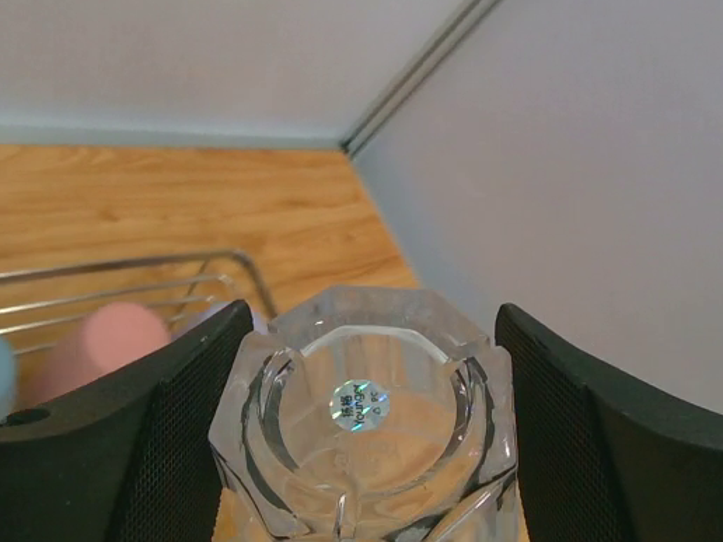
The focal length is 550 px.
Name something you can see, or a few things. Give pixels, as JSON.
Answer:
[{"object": "clear faceted tumbler", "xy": [365, 432]}]

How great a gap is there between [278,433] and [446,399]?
0.115 feet

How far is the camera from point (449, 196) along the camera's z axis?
0.806m

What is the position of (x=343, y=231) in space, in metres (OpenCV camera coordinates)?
(-0.024, -0.054, 0.752)

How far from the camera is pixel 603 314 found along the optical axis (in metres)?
0.681

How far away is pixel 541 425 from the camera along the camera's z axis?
0.373 feet

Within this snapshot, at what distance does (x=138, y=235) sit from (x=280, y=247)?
170 millimetres

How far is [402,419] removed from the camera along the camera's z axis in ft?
0.378

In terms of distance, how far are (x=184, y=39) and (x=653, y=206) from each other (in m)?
0.550

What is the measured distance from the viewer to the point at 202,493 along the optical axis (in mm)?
116

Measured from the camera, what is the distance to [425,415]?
0.115 meters

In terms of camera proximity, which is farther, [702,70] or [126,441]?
[702,70]

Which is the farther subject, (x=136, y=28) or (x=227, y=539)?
(x=136, y=28)

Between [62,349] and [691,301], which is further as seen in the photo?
[691,301]

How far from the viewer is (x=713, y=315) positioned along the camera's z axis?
59.9cm

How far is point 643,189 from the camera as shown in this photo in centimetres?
62.7

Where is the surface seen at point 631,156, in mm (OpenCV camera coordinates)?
(320, -136, 631)

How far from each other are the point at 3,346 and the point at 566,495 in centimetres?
31.0
